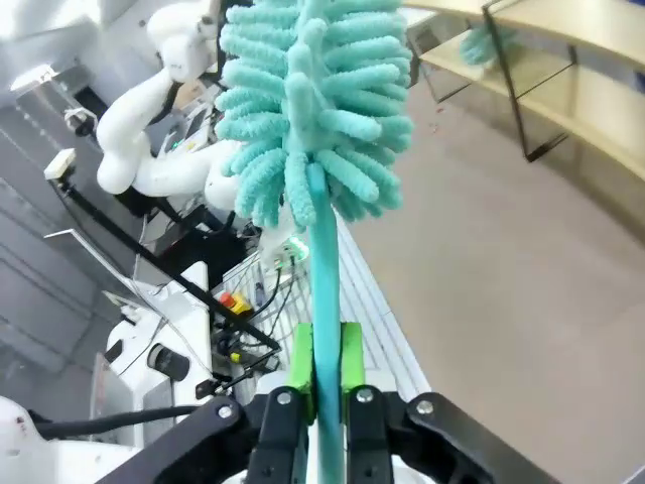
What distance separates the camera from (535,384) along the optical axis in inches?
17.69

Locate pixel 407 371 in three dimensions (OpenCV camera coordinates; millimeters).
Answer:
(146, 210, 585)

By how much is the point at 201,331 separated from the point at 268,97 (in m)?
0.998

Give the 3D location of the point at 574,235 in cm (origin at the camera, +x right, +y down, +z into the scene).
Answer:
(45.1, -2.2, 54.1)

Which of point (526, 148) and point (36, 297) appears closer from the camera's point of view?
point (526, 148)

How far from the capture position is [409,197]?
831 millimetres

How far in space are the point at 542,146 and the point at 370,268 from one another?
483 mm

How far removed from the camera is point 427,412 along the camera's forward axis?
0.086 metres

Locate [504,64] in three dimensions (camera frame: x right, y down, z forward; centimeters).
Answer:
(32.5, -32.8, 53.5)

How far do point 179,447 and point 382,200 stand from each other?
95 millimetres

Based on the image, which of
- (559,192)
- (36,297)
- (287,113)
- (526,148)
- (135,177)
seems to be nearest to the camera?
(287,113)

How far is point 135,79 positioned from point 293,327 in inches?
224.87

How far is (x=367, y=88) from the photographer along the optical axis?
0.359 ft

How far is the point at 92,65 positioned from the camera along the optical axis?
15.100 feet

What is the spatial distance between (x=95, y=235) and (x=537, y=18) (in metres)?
4.781

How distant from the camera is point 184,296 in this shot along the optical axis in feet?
3.539

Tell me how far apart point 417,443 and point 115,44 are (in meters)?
6.425

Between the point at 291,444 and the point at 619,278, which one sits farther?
the point at 619,278

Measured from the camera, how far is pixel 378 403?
94 mm

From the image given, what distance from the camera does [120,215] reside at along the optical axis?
14.167 feet

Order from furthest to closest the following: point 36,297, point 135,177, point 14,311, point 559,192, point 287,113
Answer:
point 36,297 > point 14,311 > point 135,177 > point 559,192 > point 287,113

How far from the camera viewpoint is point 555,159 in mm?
653

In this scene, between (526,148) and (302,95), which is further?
(526,148)
